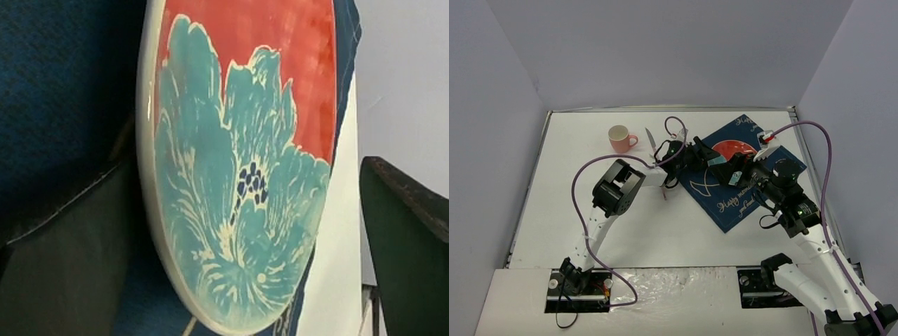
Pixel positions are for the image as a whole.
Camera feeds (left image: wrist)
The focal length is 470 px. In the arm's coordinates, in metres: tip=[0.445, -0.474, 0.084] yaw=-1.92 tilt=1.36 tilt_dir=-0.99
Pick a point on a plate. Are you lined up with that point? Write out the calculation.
Plate: pixel (241, 92)
Where the gripper would land, going straight down: (173, 161)
Offset right in the picture: about 0.063 m
Offset up in the picture: about 0.026 m
Picture right, in the arm's axes = (cos(yaw), sin(yaw)) = (cos(-1.92), sin(-1.92)) = (-0.342, -0.940)
Picture up, in the arm's axes = (-sin(yaw), cos(yaw)) = (0.940, -0.342)
Move = offset right * picture right + offset up * picture up = 0.063 * (-0.342, -0.940) + 0.026 * (0.940, -0.342) = (0.003, -0.068) m
Target = tip + move = (0.445, -0.474) + (0.003, -0.068) = (0.448, -0.542) m
Distance to move = sqrt(0.003^2 + (-0.068)^2) = 0.068 m
Lined up (within 0.02 m)? 0.068 >= 0.02, so no
